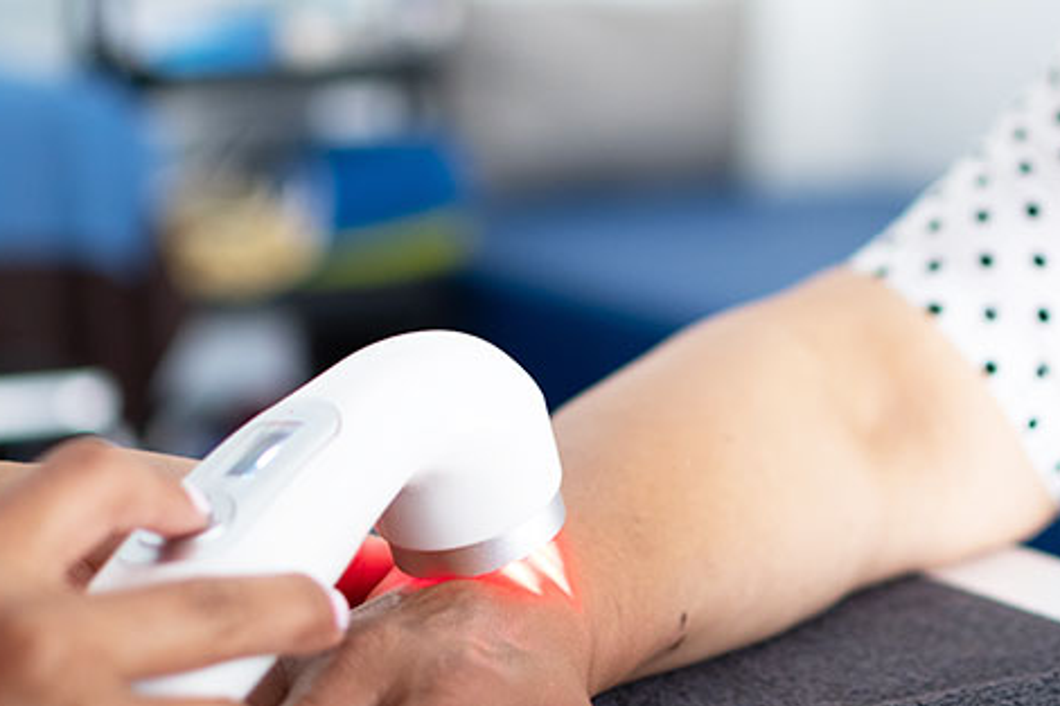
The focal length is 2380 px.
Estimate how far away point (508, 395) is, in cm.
62.1
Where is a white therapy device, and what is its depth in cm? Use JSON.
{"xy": [361, 477], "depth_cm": 58.5}
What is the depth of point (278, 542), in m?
0.561
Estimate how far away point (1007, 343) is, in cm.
79.0
